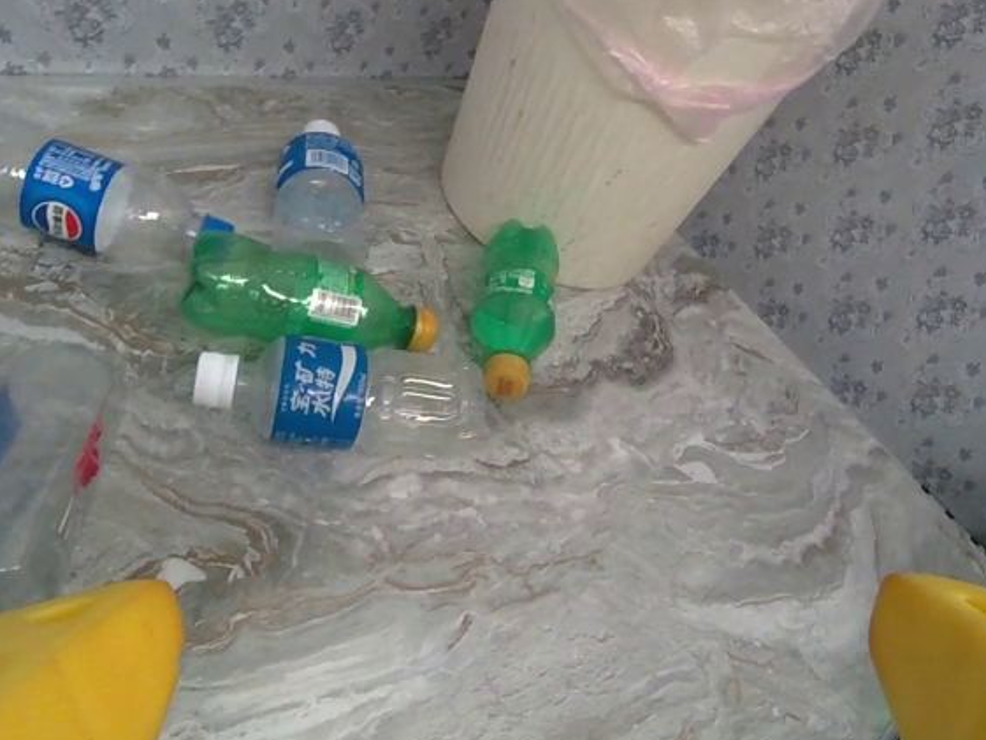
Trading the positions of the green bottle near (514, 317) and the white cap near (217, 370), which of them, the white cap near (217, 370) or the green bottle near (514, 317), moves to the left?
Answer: The green bottle.
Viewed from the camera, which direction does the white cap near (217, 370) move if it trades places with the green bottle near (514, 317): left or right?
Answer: Right.
